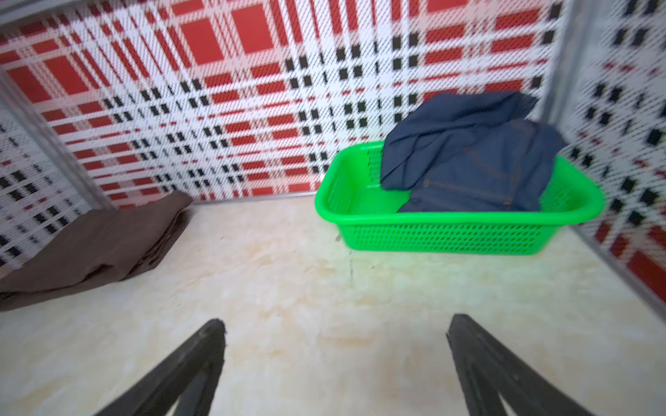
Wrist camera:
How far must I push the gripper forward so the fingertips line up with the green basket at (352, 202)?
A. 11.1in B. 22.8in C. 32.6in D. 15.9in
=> D
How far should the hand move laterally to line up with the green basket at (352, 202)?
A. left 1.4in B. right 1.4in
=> B
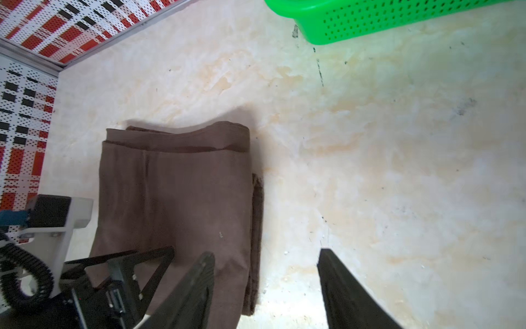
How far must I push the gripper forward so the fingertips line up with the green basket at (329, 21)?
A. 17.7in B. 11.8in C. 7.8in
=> C
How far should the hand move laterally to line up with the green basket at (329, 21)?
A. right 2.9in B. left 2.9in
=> A
